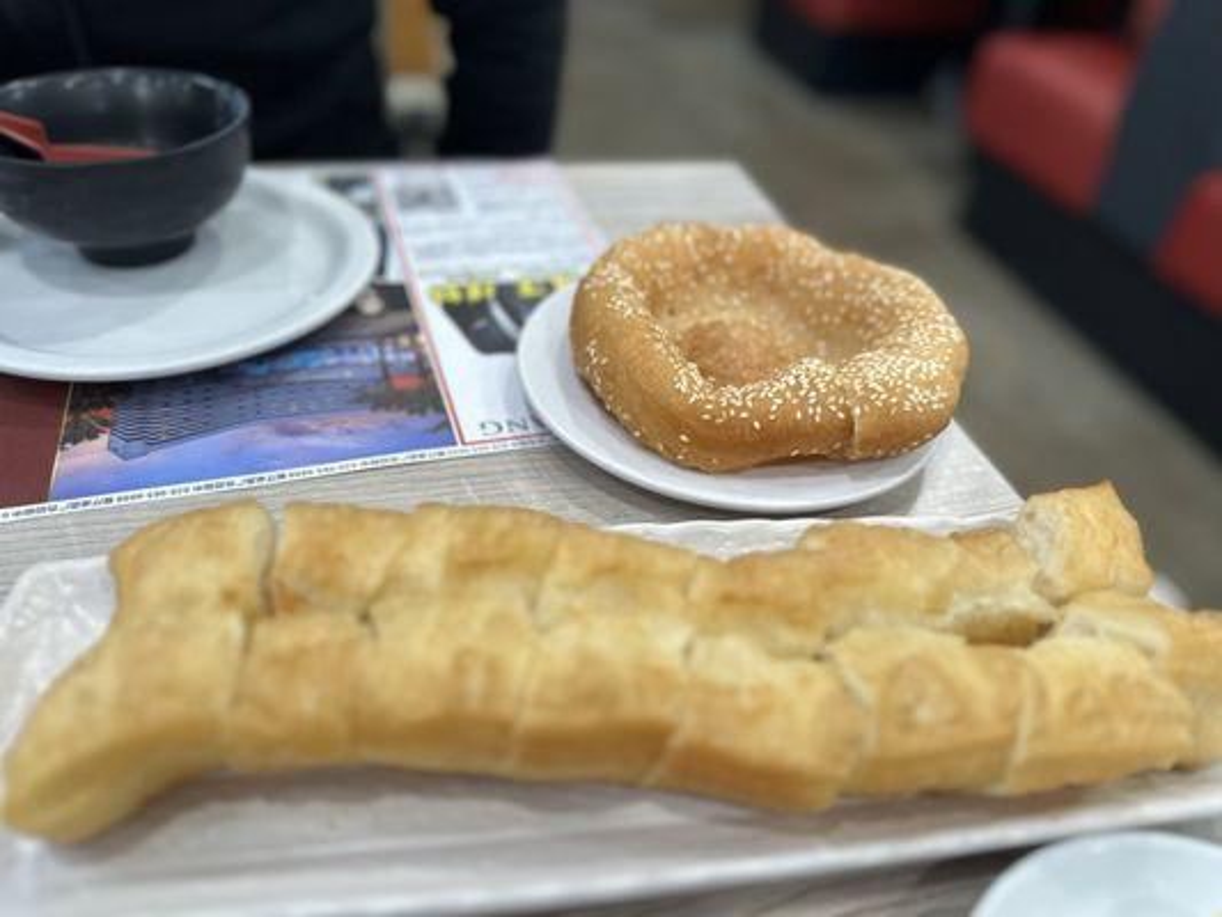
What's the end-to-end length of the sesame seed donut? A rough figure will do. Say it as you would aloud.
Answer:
one hundred twenty-five millimetres
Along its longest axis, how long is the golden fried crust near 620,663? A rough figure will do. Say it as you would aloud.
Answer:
two hundred ninety-one millimetres
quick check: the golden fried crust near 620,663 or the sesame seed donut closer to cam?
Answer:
the golden fried crust
